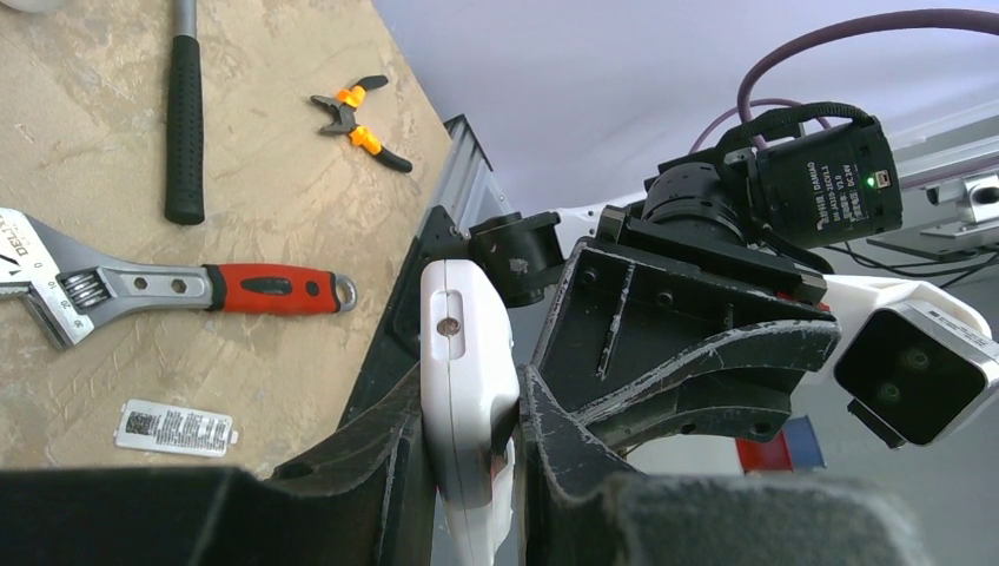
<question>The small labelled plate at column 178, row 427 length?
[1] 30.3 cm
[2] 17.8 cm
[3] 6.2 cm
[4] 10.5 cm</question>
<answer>[3]</answer>
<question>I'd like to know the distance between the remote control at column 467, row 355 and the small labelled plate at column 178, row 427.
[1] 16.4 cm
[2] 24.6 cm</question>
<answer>[2]</answer>
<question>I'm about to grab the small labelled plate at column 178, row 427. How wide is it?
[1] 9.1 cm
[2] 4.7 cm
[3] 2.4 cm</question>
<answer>[3]</answer>
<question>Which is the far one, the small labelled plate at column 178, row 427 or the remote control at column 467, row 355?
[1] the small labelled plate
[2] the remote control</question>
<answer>[1]</answer>
